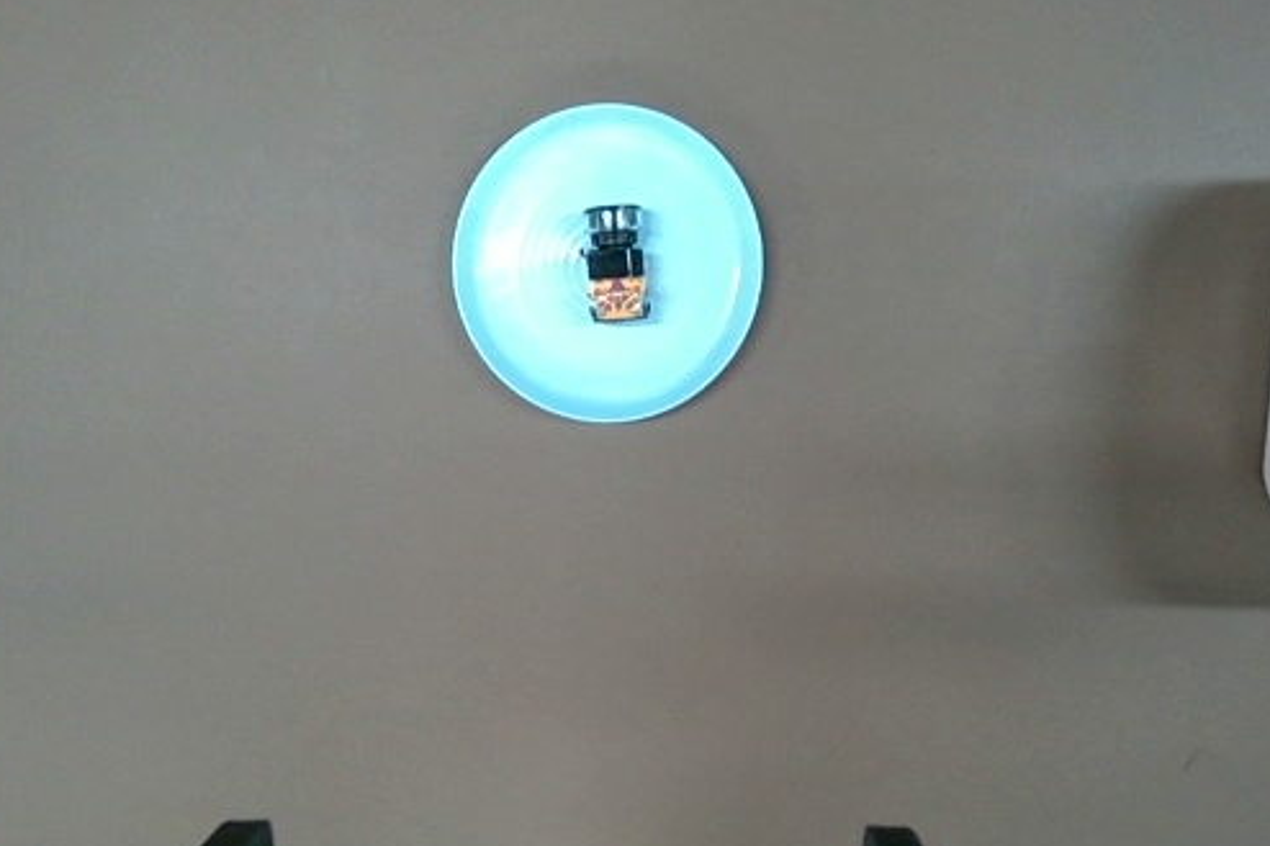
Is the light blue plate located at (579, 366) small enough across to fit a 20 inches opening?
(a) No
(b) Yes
(b) Yes
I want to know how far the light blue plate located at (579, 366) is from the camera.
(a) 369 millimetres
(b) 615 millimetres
(b) 615 millimetres
